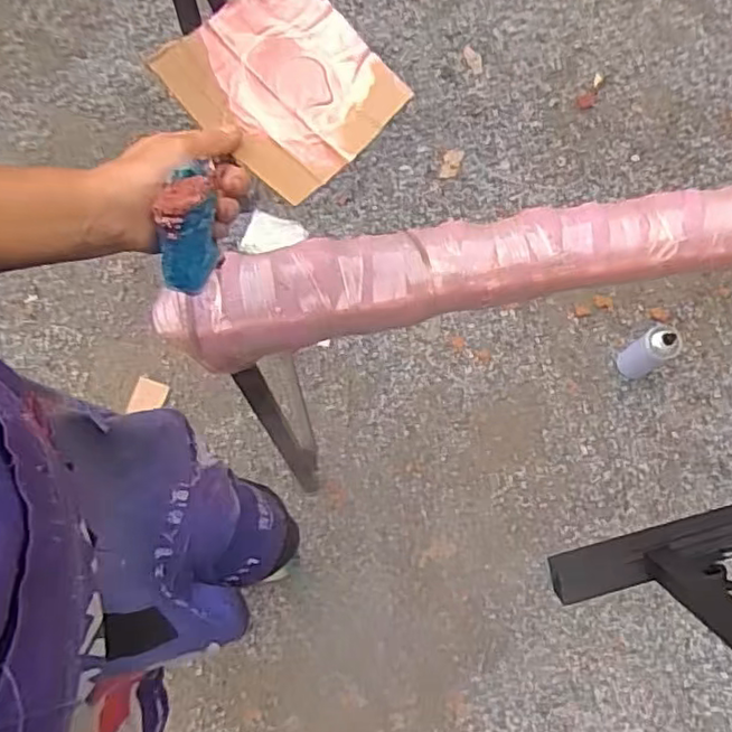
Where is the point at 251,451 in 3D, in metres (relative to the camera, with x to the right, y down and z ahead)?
(-0.217, 0.163, 1.326)

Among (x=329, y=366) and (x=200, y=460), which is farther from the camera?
(x=329, y=366)

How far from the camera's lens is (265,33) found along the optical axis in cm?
55.8

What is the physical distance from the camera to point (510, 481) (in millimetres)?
1291

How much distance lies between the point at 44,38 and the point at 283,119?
3.889 ft

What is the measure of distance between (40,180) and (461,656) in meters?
1.096

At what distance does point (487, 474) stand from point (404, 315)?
61.1 centimetres

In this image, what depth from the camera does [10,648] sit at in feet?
0.823

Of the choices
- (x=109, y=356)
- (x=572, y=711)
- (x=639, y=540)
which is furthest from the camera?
(x=109, y=356)

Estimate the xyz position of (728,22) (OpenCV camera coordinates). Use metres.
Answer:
(0.795, -0.753, 1.498)

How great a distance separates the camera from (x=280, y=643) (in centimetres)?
125.4

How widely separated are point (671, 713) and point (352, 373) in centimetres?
85.7

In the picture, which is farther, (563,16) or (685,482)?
(563,16)

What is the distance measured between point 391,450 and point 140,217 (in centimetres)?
90.7

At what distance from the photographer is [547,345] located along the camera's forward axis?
1.343 meters

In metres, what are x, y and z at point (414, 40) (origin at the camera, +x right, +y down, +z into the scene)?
(0.101, -0.667, 1.436)

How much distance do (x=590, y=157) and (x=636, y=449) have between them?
23.81 inches

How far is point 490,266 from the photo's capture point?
2.542 feet

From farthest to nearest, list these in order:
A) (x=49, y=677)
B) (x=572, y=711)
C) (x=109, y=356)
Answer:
1. (x=109, y=356)
2. (x=572, y=711)
3. (x=49, y=677)

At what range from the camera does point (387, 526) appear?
128.6 cm

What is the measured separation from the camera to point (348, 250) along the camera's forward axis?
2.583ft

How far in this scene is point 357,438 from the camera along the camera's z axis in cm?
132.6

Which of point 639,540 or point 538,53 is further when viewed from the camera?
point 538,53
